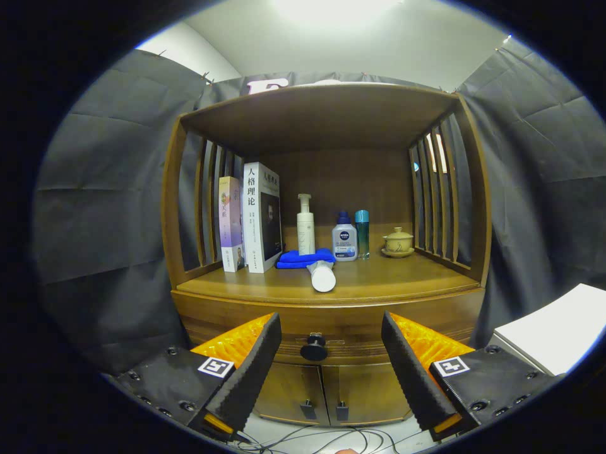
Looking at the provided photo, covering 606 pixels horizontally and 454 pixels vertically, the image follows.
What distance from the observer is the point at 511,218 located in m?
0.588

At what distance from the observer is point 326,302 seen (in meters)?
0.269

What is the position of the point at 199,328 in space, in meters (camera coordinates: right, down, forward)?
(-0.200, 0.206, 0.303)

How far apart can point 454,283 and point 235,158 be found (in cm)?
66.7

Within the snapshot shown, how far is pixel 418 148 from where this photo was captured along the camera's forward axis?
46.8 centimetres

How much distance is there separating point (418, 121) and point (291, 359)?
1.986 ft

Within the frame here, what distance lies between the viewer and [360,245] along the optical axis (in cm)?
50.9

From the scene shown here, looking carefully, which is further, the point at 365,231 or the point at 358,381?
the point at 365,231

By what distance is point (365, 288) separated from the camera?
11.73 inches

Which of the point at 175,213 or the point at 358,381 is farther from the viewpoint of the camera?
the point at 175,213

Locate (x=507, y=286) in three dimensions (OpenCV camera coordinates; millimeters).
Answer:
(920, 310, 553)

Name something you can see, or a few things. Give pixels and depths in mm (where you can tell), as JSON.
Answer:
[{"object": "white tube", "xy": [321, 277], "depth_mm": 297}, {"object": "teal bottle", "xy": [362, 232], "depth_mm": 505}, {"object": "brown wooden cabinet", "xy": [324, 391]}, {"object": "counter", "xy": [392, 277], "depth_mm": 338}, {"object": "folded blue cloth", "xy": [305, 258], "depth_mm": 463}, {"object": "white pump bottle", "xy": [305, 225], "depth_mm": 522}]

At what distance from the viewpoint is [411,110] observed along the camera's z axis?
12.63 inches

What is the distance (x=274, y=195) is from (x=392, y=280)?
37.8cm

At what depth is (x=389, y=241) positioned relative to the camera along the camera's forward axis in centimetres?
48.9

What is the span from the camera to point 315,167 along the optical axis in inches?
24.37

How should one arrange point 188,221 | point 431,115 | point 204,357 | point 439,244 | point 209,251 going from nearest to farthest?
1. point 204,357
2. point 431,115
3. point 439,244
4. point 209,251
5. point 188,221

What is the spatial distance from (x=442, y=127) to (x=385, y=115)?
133mm
